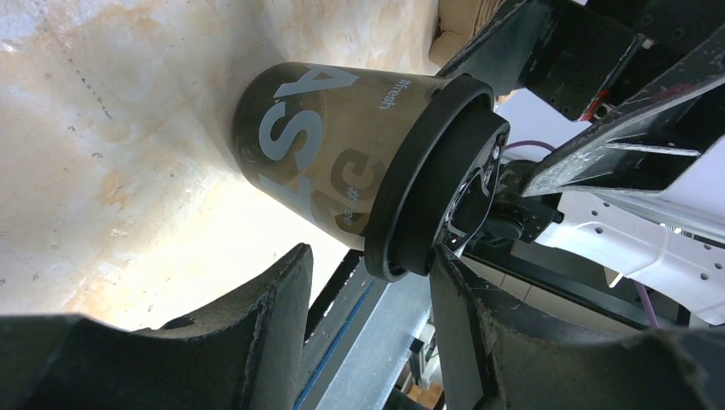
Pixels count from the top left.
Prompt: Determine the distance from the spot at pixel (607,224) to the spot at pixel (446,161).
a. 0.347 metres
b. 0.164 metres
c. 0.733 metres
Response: a.

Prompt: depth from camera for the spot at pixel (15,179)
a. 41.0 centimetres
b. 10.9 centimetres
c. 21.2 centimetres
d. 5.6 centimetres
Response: b.

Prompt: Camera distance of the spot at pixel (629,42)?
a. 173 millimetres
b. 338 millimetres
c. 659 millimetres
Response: a.

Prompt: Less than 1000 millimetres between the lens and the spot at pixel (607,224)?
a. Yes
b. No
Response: a.

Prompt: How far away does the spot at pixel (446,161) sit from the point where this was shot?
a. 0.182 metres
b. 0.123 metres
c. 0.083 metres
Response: b.

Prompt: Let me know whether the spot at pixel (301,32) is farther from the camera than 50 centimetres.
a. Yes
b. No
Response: b.

